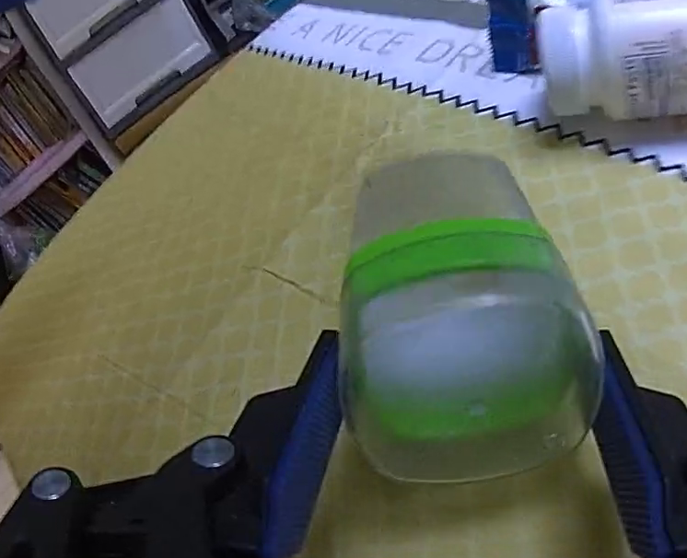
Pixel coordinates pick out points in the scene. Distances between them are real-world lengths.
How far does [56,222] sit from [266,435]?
1.544 metres

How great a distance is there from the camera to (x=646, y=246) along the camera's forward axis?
148 millimetres

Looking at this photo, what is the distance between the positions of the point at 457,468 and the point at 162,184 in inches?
9.00

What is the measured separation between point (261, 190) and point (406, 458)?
16.1 cm

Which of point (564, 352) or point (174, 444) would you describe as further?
point (174, 444)

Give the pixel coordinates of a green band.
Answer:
[451,252]

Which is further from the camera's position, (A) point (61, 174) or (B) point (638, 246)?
(A) point (61, 174)

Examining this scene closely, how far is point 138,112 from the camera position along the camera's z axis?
122.7cm

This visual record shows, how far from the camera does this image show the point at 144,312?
23.0 centimetres

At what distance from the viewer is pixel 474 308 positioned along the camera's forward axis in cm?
9.3

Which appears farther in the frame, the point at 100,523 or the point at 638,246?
the point at 638,246

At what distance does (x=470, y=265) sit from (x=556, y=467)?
0.065 meters

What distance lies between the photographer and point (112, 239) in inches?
10.86

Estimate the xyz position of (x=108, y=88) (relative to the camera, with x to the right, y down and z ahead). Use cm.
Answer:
(-56.5, -41.2, 118.5)

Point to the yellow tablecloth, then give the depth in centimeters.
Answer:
[176,247], 24.6 centimeters

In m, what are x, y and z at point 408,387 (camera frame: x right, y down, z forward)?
(0.011, 0.019, 0.099)

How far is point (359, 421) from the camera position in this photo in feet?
0.350

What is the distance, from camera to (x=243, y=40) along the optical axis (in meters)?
1.259

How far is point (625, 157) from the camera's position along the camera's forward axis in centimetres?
17.0
